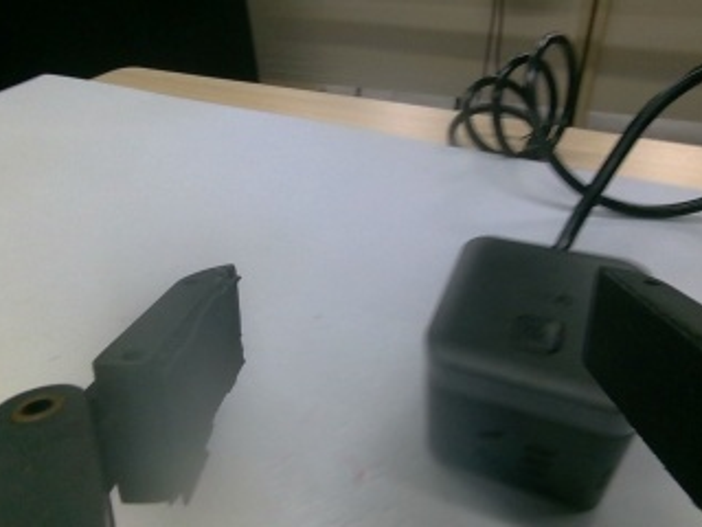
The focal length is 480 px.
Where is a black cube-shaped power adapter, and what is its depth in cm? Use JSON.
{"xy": [527, 422], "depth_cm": 13.1}
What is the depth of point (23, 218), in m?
0.314
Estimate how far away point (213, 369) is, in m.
0.083
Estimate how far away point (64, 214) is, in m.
0.314
